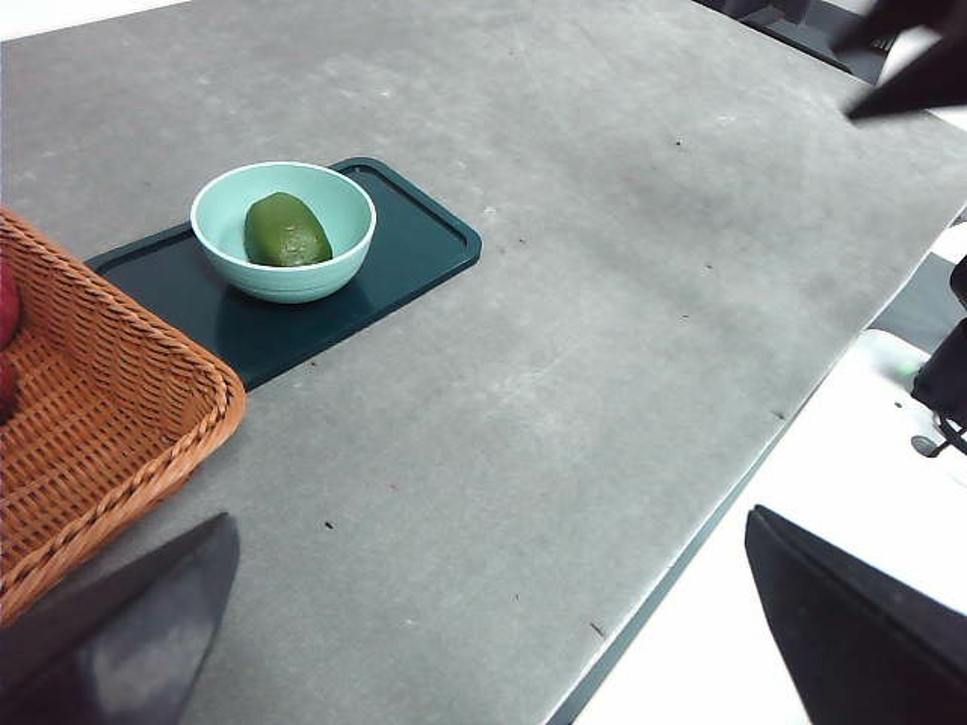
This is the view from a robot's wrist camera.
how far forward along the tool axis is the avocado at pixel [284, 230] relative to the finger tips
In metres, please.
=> Roughly 0.383 metres.
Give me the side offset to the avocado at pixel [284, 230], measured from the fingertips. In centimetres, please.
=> Looks like 15.0 centimetres to the left.
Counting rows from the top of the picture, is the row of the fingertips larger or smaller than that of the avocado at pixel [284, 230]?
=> The row number is larger for the fingertips.
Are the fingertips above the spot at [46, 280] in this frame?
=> No.
